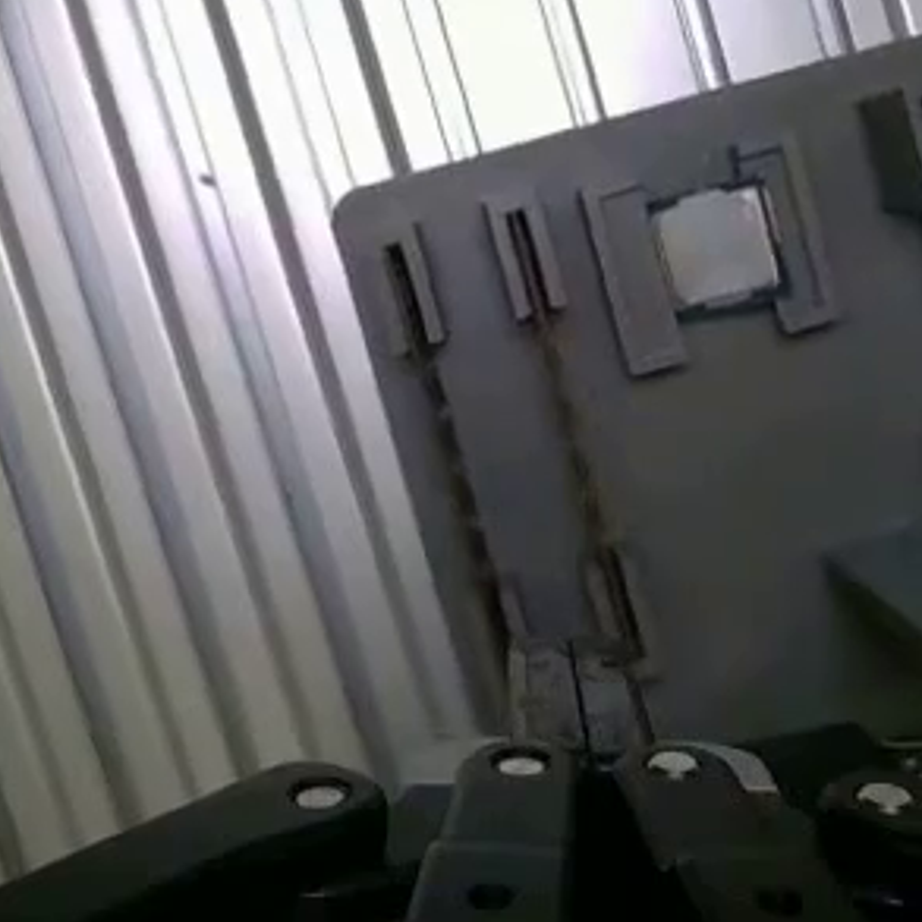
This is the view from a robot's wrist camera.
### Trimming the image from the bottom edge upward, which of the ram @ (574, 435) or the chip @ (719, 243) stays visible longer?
the chip

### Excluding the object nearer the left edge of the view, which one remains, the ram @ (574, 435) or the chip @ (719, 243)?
the chip

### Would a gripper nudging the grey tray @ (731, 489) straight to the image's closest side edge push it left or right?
right

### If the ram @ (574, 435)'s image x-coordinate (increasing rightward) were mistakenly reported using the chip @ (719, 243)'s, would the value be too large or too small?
too large

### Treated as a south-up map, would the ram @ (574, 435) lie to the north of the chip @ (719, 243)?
yes

